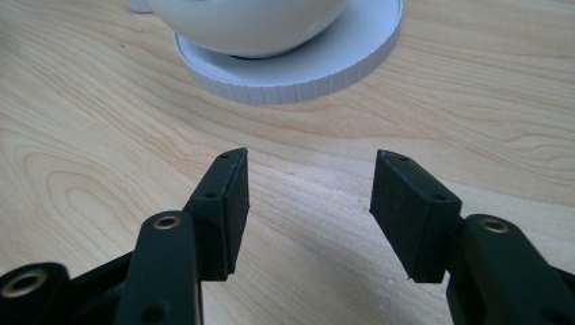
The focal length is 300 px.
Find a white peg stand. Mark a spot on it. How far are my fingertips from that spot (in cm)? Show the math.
Where the fingertips would meet: pixel (310, 179), depth ~ 11.2 cm
White peg stand: pixel (294, 77), depth ~ 17.6 cm
Ahead = object depth - fingertip depth = 17.6 - 11.2 = 6.4 cm
Right of the fingertips ~ -0.4 cm
Down from the fingertips ~ -5.7 cm
Straight-line distance = sqrt(ahead**2 + right**2 + down**2) = sqrt(6.4**2 + (-0.4)**2 + (-5.7)**2) = 8.6 cm
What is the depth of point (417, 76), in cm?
18.2
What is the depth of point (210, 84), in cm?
19.1
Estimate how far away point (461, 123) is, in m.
0.16
